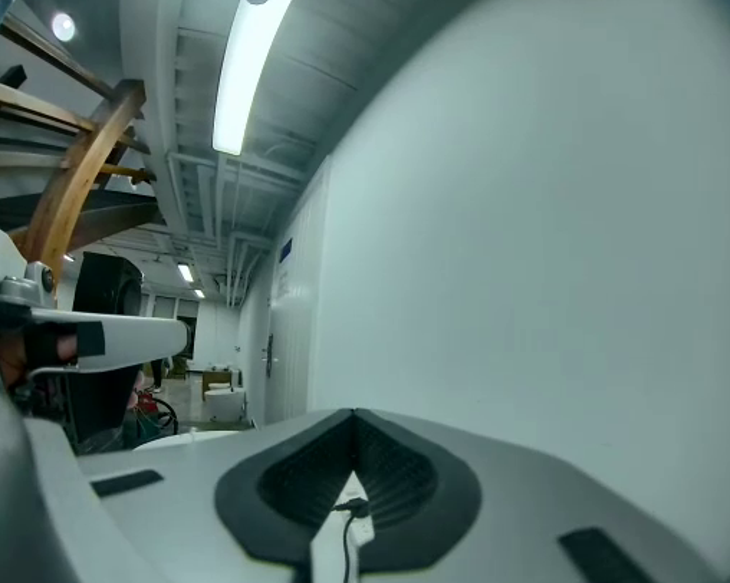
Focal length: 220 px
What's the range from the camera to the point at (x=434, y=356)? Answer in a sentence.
The distance from the camera to the point at (x=434, y=356) is 14.3 inches.
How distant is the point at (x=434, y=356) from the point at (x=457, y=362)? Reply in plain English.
Straight-line distance, the point at (x=457, y=362) to the point at (x=434, y=356): 1.8 inches.
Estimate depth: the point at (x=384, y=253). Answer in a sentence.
Along the camera's viewing axis, the point at (x=384, y=253) is 20.5 inches out.
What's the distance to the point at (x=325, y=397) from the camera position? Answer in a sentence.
From the viewpoint of this photo, the point at (x=325, y=397) is 27.0 inches away.
